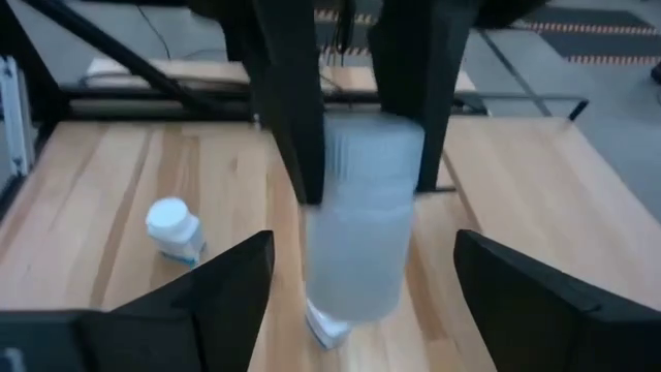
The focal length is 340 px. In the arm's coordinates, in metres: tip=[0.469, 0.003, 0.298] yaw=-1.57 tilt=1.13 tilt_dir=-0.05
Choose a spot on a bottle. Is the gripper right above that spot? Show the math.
Bottle: pixel (360, 227)
Spot straight below the gripper: (367, 245)
Error right in the picture ≈ -0.004 m
Error up in the picture ≈ -0.006 m (measured in the arm's xy plane; from this camera angle, the point appears above the landing spot)
Picture right, in the arm's axes = (cos(yaw), sin(yaw)) = (cos(-1.57), sin(-1.57)) = (0.001, -1.000)
Picture up, in the arm's axes = (-sin(yaw), cos(yaw)) = (1.000, 0.001)
Move = error right × picture right + error up × picture up = -0.004 × (0.001, -1.000) + (-0.006) × (1.000, 0.001) = (-0.006, 0.004) m
Goal = tip + move = (0.469, 0.003) + (-0.006, 0.004) = (0.463, 0.007) m
Length of the move = √((-0.006)² + 0.004²) = 0.007 m
Lined up (within 0.02 m)? 0.007 < 0.02, so yes
